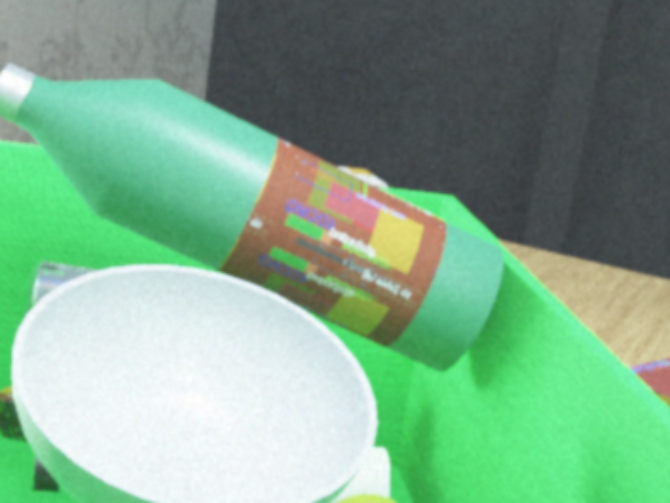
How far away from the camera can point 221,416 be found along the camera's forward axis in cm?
64.7

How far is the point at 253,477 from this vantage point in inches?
24.36

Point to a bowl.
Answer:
(190,405)

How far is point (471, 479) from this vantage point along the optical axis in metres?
0.810

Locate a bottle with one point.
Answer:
[262,211]

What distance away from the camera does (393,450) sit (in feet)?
3.316

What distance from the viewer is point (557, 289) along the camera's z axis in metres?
1.659

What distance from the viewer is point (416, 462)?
0.952 meters

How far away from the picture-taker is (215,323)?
659 millimetres
